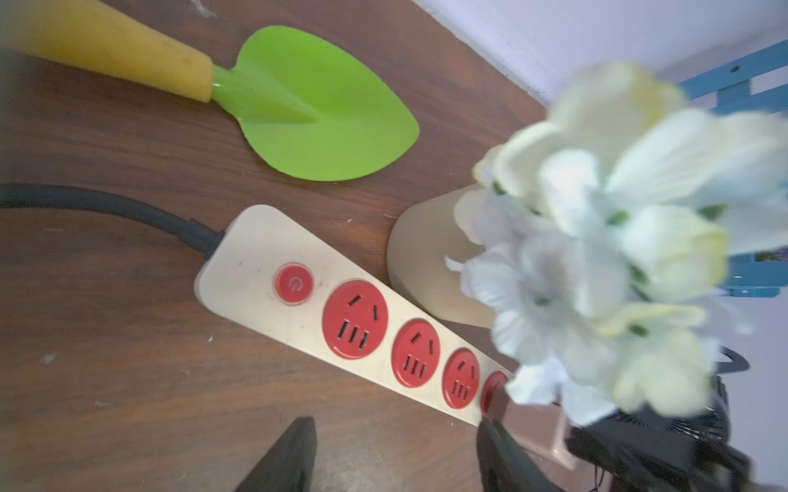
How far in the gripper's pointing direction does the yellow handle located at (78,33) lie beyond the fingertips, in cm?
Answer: about 5.2 cm
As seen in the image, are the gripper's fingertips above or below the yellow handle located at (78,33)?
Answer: below
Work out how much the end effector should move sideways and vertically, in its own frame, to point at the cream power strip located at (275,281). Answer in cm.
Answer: 5.6 cm left, then 2.2 cm up
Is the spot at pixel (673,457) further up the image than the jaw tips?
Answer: no
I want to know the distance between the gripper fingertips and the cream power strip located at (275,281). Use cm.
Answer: about 7.7 cm
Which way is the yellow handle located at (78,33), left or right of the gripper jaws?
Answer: left
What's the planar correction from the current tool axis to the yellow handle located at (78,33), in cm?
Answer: 10.5 cm left, then 11.0 cm up
